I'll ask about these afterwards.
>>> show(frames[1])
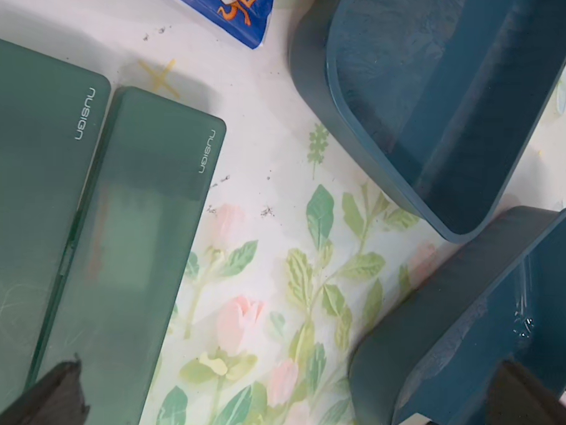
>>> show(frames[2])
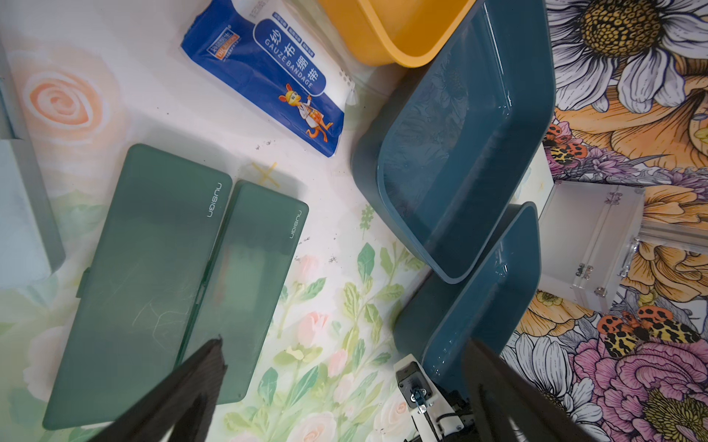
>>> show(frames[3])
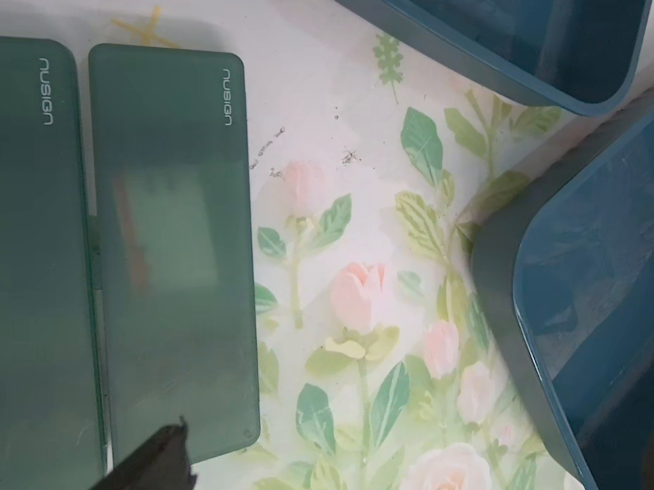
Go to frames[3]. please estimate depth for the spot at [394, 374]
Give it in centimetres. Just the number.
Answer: 32.9
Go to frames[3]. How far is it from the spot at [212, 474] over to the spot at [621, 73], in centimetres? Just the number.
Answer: 34.8
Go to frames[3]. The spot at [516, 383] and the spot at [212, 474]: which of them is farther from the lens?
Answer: spot at [516, 383]
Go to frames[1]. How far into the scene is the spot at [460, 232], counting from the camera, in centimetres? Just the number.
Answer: 36.3
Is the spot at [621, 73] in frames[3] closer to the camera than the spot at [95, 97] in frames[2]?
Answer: no
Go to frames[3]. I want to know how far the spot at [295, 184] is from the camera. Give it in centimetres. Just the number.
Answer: 29.0
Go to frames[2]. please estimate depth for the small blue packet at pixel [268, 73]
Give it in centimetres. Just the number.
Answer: 20.1
